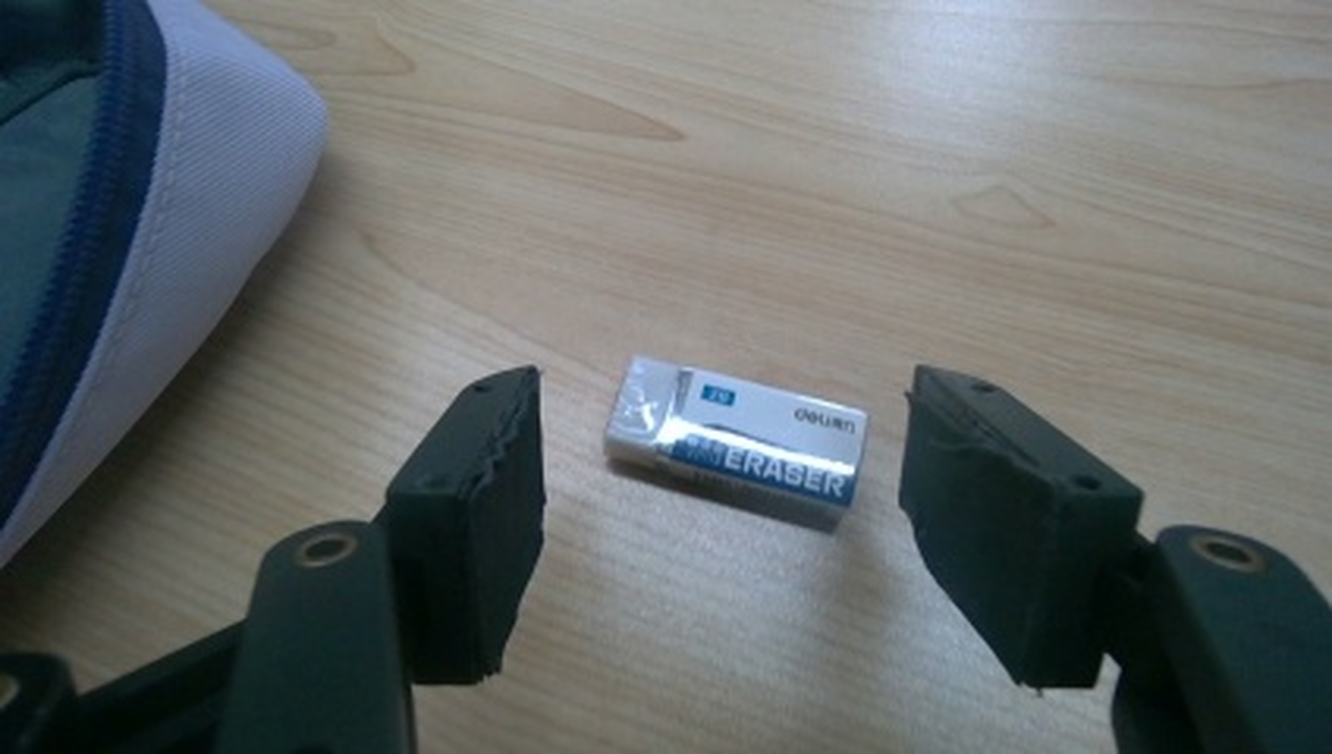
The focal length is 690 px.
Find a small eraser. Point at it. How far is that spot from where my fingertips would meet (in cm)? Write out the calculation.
Where the fingertips would meet: pixel (718, 416), depth ≈ 11.2 cm
Small eraser: pixel (761, 441), depth ≈ 11.5 cm
Forward = object depth − fingertip depth = 11.5 − 11.2 = 0.3 cm
Right of the fingertips ≈ 0.8 cm
Down from the fingertips ≈ 0.4 cm
Straight-line distance = √(forward² + right² + down²) = √(0.3² + 0.8² + 0.4²) = 0.9 cm
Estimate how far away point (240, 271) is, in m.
0.12
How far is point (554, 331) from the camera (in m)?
0.14
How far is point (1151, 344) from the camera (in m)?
0.14
